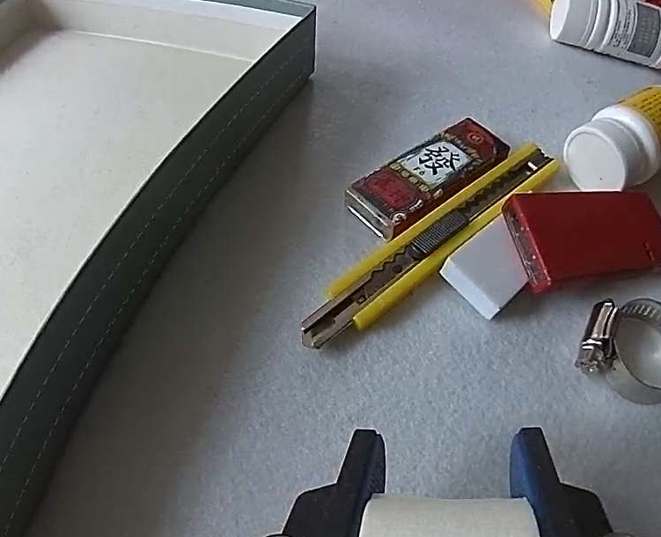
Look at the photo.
How much farther than the point at (500, 297) is the point at (594, 67) from the camera? In mm, please. Digits only. -> 101
Next, the distance between the point at (231, 391) and the point at (389, 235). In mm, please. Digits only. -> 74
Is it the point at (487, 54) or the point at (389, 235) that's farther from the camera? -> point at (487, 54)
Length of the straight line joining the point at (525, 269) and the point at (487, 54)? In mm, please. Digits only. -> 152
please estimate depth for the point at (525, 269)
In mm, please. Digits only. -> 165
At what distance from the camera does the point at (231, 391) appear? In mm, please. Digits only. -> 156
dist the point at (500, 297) to the point at (531, 239)? In mm, please. Digits only. -> 22
Find the distance between the point at (531, 239) and the camera. In mm, please. Digits only. -> 163
